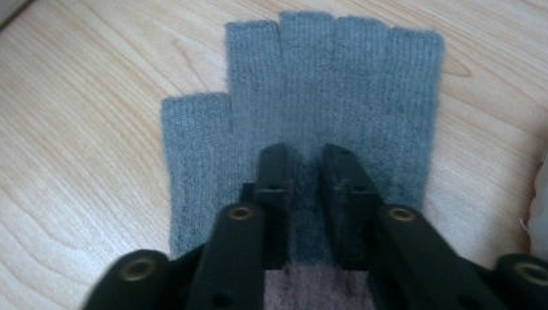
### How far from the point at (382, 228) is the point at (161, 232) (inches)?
Roughly 3.2 in in a straight line.

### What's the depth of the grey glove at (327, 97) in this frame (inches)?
Approximately 3.9 in.

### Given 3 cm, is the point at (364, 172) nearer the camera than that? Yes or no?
No.

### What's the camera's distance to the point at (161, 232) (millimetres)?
The camera is 108 mm from the point at (161, 232).

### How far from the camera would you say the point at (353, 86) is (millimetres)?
Close to 99 mm.

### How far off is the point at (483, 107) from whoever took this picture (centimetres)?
12.0 cm or so.

